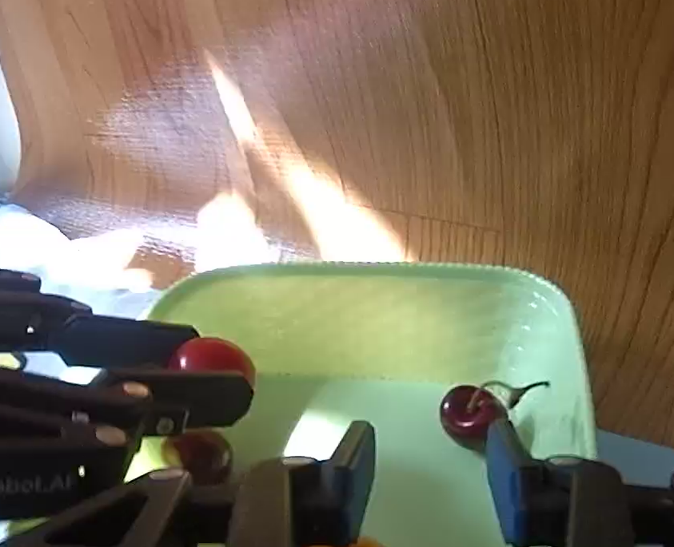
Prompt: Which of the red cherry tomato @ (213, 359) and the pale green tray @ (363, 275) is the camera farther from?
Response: pale green tray

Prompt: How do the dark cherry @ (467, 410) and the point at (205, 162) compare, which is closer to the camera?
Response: dark cherry @ (467, 410)

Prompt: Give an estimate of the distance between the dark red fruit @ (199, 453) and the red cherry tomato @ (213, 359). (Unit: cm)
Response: 4.7

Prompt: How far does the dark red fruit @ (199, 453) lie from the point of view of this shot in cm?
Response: 21.3

